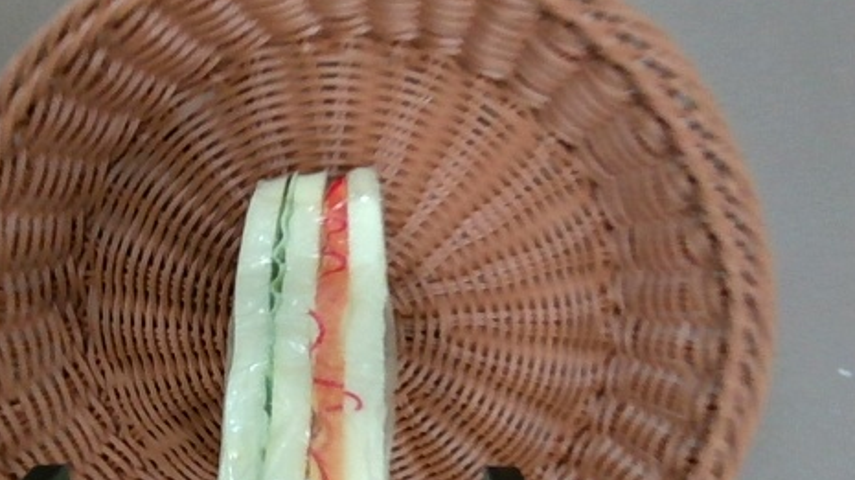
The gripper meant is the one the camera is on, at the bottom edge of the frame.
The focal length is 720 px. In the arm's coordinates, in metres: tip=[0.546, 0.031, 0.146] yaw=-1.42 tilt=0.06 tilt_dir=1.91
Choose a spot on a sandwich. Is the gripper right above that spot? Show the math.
Sandwich: pixel (304, 414)
Going straight down, the gripper lands at: (305, 390)
Error right in the picture ≈ 0.000 m
Error up in the picture ≈ -0.006 m
Picture right, in the arm's axes = (cos(yaw), sin(yaw)) = (cos(-1.42), sin(-1.42)) = (0.150, -0.989)
Picture up, in the arm's axes = (-sin(yaw), cos(yaw)) = (0.989, 0.150)
Move = error right × picture right + error up × picture up = 0.000 × (0.150, -0.989) + (-0.006) × (0.989, 0.150) = (-0.006, -0.001) m
Goal = tip + move = (0.546, 0.031) + (-0.006, -0.001) = (0.540, 0.030) m
Length of the move = √((-0.006)² + (-0.001)²) = 0.006 m
Lined up (within 0.02 m)? 0.006 < 0.02, so yes
